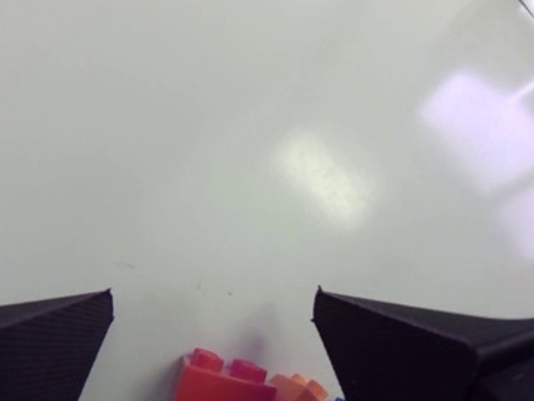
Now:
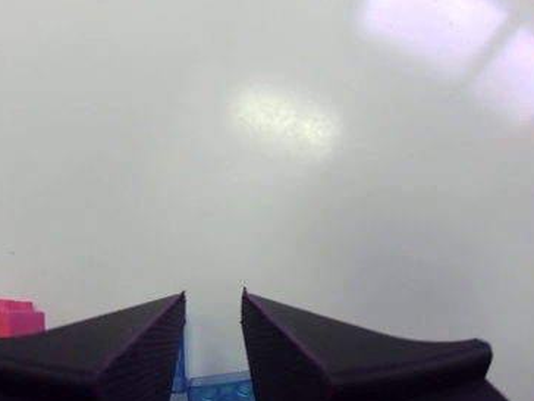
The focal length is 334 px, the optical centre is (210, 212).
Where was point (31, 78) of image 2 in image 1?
[274, 84]
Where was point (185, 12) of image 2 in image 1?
[422, 102]
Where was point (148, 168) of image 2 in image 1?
[391, 254]
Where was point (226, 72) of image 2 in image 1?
[449, 186]
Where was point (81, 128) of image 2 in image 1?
[336, 180]
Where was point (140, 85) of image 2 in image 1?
[390, 163]
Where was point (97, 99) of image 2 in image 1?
[353, 155]
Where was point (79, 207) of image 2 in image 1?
[325, 270]
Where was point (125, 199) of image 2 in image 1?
[369, 278]
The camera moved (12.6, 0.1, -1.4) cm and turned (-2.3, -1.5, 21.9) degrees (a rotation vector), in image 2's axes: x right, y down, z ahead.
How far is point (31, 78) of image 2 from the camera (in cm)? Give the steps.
Same point in image 1: (274, 84)
Lens distortion: too large to triangulate
Depth ~ 18.2 cm
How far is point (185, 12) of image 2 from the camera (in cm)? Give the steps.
Same point in image 1: (422, 102)
Lens distortion: too large to triangulate
Depth ~ 19.2 cm
